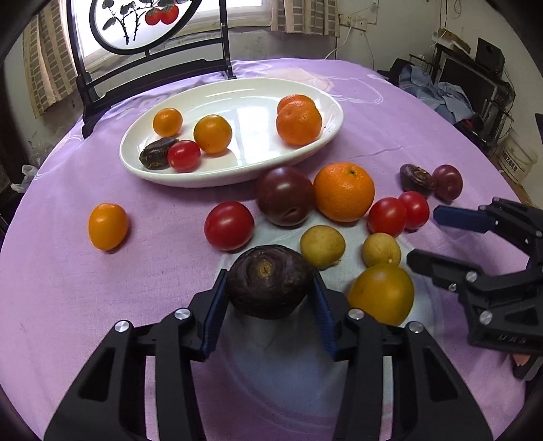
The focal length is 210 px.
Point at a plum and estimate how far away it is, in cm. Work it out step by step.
Pixel: (284, 196)
Edges: (284, 167), (286, 227)
Size in the image = sqrt((286 - 284)^2 + (227 - 167)^2) = 60 px
Real size ≈ 4.0 cm
Depth = focal length * real size / size in the image = 210 * 4.0 / 60 = 14.0 cm
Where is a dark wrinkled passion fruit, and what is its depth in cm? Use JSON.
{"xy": [268, 288], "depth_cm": 9.7}
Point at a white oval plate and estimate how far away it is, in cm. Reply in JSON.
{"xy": [238, 177], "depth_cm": 13.8}
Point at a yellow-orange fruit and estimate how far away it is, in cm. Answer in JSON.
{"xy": [382, 294], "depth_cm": 8.6}
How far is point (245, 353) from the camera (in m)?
0.098
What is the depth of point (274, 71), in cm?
37.7
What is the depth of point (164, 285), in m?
0.122
